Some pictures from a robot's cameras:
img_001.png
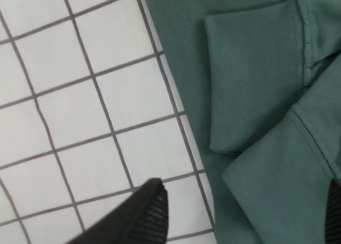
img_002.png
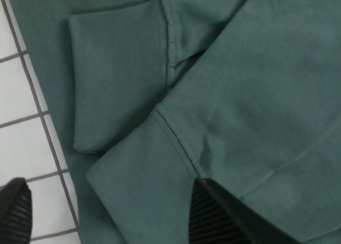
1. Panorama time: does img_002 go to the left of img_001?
no
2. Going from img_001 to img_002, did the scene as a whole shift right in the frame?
no
